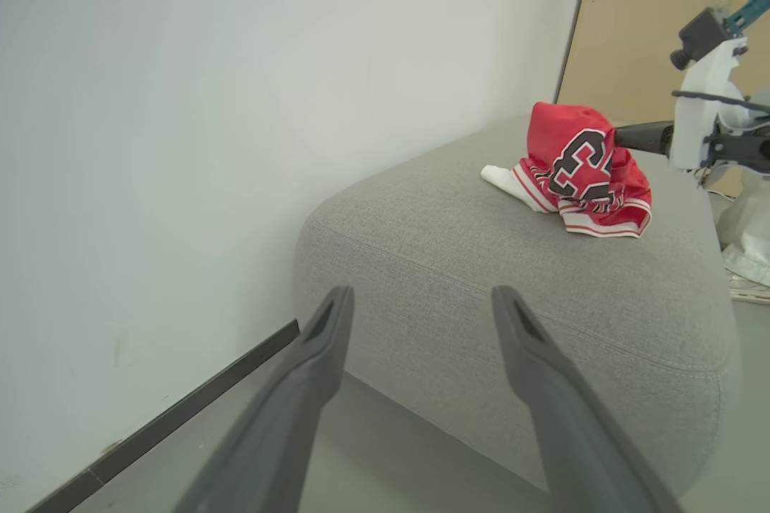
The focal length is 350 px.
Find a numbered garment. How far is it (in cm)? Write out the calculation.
Location: (579, 168)
Opposite edges: (526, 137), (651, 213)
Span in the image = √((651 - 526)² + (213 - 137)²) = 146 px
Actual span ≈ 16.3 cm
Depth = focal length · actual span / span in the image = 350 · 16.3 / 146 = 39.1 cm
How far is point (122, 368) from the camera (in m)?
0.431
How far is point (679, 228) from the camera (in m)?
0.443
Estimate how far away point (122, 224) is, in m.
0.378
